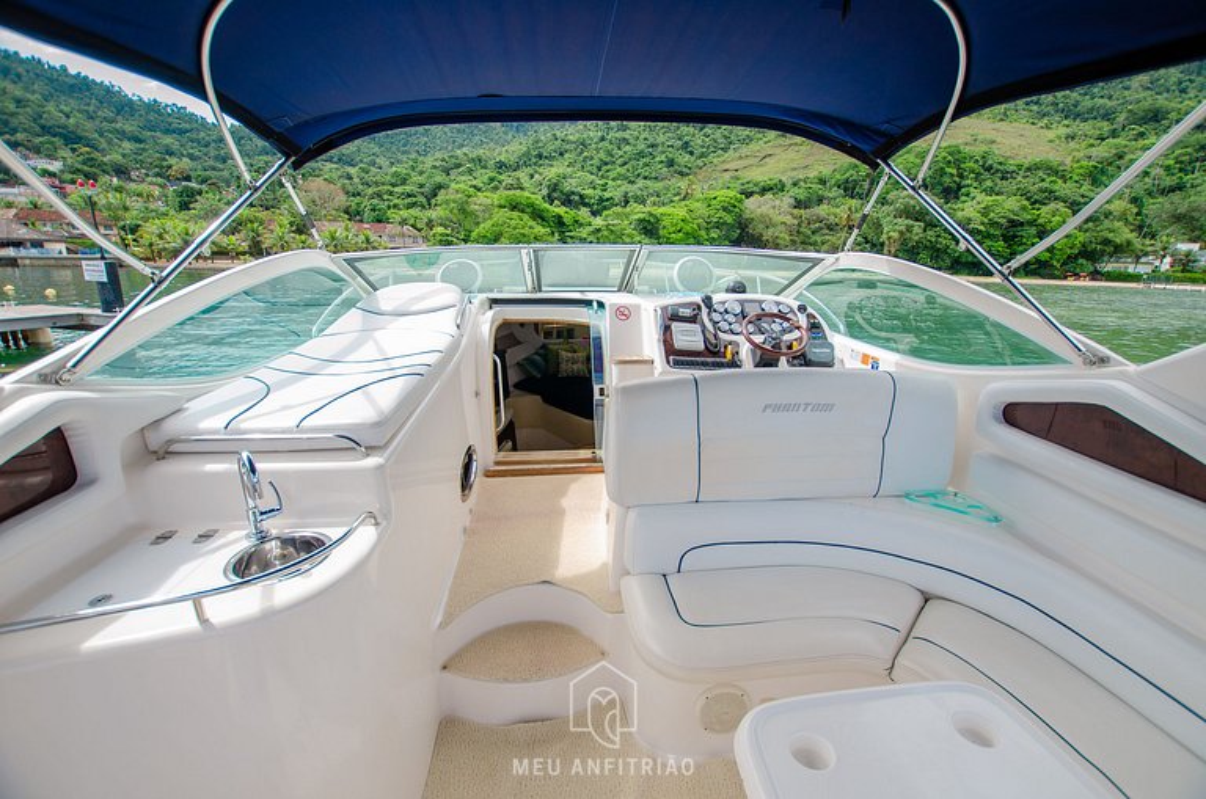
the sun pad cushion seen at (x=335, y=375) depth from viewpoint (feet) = 6.4
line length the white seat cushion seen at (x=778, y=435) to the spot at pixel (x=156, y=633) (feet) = 5.7
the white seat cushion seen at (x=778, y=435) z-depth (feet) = 6.8
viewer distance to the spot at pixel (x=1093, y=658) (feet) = 5.5
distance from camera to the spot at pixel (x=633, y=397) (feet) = 6.5
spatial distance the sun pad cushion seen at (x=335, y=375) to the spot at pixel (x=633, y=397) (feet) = 3.2
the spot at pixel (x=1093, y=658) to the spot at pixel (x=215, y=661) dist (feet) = 7.1
